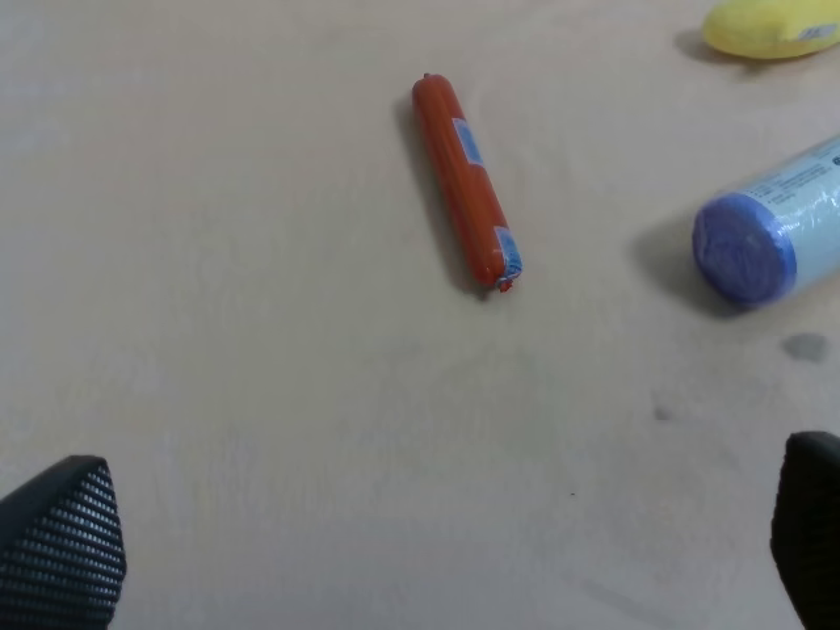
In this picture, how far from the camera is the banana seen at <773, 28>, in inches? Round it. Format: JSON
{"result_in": 21}
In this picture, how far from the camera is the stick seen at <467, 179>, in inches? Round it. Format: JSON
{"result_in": 18}
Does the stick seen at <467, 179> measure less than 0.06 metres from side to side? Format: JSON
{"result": true}
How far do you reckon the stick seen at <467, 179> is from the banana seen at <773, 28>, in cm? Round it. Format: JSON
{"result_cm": 24}
